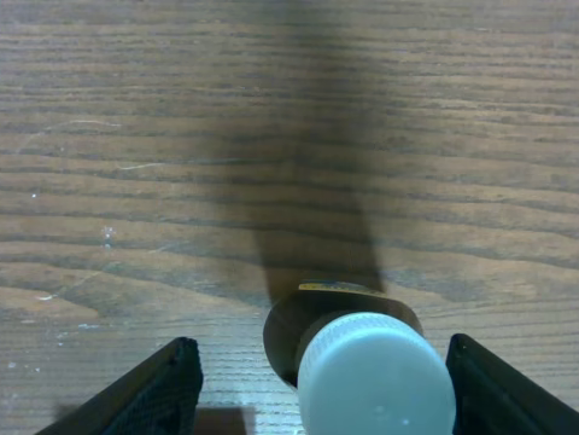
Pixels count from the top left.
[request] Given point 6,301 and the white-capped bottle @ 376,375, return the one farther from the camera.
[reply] point 6,301
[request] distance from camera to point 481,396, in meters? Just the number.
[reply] 0.076
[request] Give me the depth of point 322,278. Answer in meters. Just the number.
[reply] 0.183
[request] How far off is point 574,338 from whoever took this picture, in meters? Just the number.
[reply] 0.178
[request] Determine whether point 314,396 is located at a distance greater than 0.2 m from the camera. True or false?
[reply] False.
